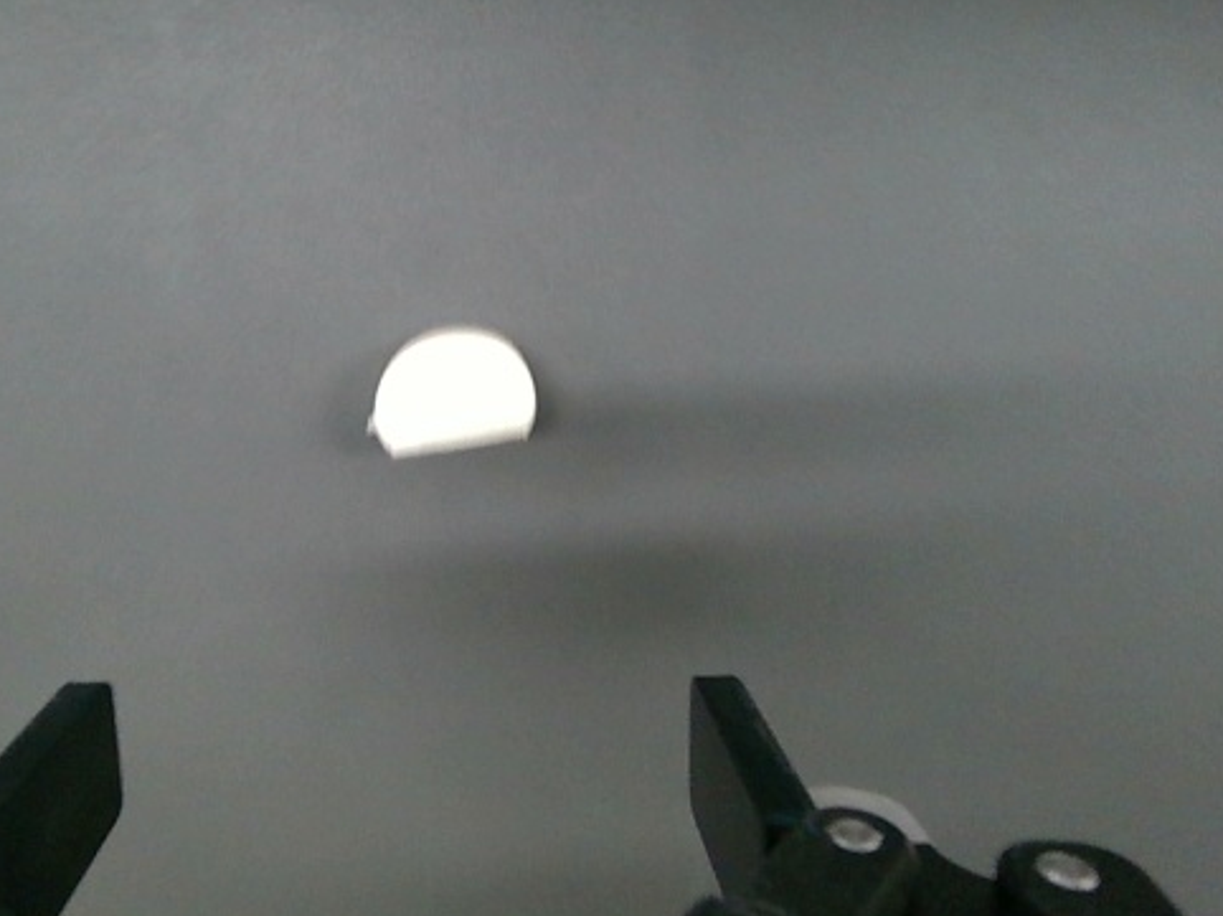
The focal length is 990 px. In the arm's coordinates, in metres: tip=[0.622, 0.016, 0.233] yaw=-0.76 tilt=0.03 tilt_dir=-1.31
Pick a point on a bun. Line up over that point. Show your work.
Bun: at (455, 392)
Going straight down, the gripper lands at: (429, 457)
Gap right in the image ≈ 0.011 m
Gap up in the image ≈ 0.031 m
Image right, in the arm's axes = (cos(yaw), sin(yaw)) = (cos(-0.76), sin(-0.76)) = (0.725, -0.689)
Image up, in the arm's axes = (-sin(yaw), cos(yaw)) = (0.689, 0.725)
Move = gap right × image right + gap up × image up = 0.011 × (0.725, -0.689) + 0.031 × (0.689, 0.725) = (0.029, 0.015) m
Goal = tip + move = (0.622, 0.016) + (0.029, 0.015) = (0.651, 0.031) m
Length of the move = √(0.029² + 0.015²) = 0.033 m
Lined up before moving (within 0.02 m)? 0.033 ≥ 0.02, so no
